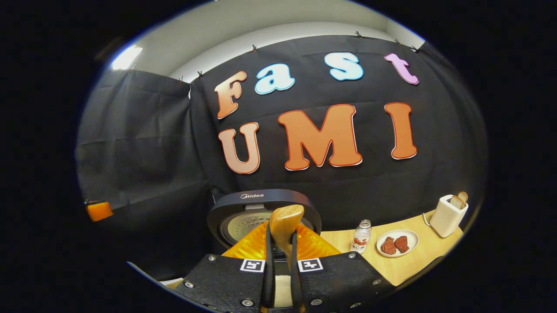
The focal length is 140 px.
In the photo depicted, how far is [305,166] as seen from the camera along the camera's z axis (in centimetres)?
65.0

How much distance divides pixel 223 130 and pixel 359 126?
76.6 cm

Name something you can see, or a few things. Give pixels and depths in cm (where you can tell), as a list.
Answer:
- small bottle (361, 237): 34.6 cm
- wooden spoon (285, 224): 10.7 cm
- white plate (411, 239)
- white toaster (448, 213)
- dark rice cooker (263, 202): 19.9 cm

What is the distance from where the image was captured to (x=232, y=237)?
257 millimetres

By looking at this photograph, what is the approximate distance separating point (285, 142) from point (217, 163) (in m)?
0.519

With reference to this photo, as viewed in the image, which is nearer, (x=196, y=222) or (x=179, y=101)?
(x=196, y=222)

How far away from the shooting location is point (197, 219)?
72.6cm

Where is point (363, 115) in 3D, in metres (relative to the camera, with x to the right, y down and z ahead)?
(0.380, -0.229, 0.523)

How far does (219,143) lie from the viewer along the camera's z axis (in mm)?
874

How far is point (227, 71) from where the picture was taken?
2.475ft

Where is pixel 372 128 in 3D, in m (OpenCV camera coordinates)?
(0.420, -0.163, 0.517)

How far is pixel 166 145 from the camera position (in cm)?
66.2

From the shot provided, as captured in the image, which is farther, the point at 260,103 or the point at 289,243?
the point at 260,103

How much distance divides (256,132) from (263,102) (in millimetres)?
192

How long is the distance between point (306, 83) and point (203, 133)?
783 millimetres

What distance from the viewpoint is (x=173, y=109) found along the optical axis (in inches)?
28.91

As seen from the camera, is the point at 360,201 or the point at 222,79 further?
the point at 222,79

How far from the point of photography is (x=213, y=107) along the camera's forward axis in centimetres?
82.6
